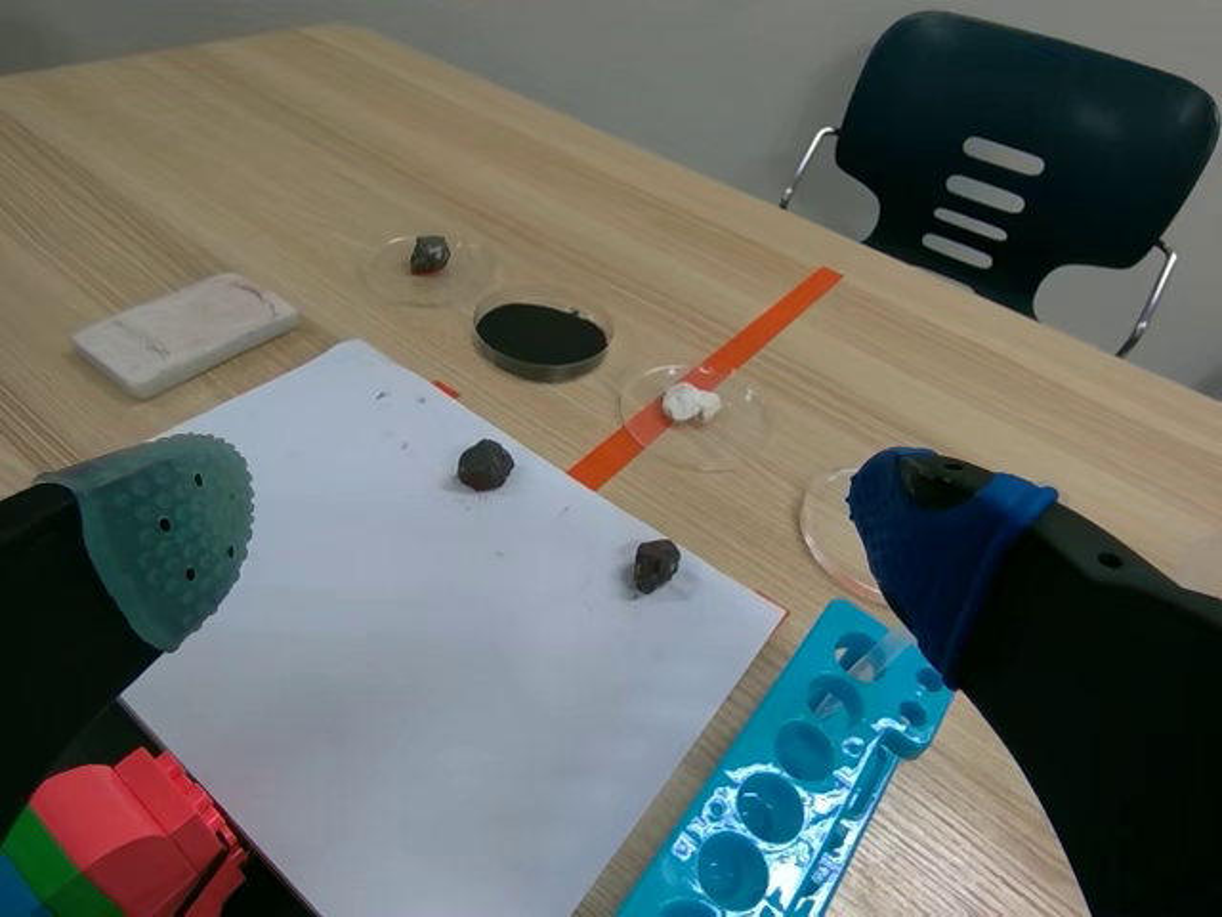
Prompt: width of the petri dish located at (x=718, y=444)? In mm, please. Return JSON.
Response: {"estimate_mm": 89}

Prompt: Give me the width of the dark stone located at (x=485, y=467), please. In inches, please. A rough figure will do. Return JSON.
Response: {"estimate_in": 1}

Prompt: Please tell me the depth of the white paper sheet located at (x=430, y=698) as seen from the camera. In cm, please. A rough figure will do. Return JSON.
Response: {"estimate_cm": 30}

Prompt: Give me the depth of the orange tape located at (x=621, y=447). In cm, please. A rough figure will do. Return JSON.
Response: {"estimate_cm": 42}

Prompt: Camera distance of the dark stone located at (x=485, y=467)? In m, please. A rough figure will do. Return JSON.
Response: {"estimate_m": 0.38}

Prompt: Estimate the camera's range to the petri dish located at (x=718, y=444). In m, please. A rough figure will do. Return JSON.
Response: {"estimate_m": 0.44}

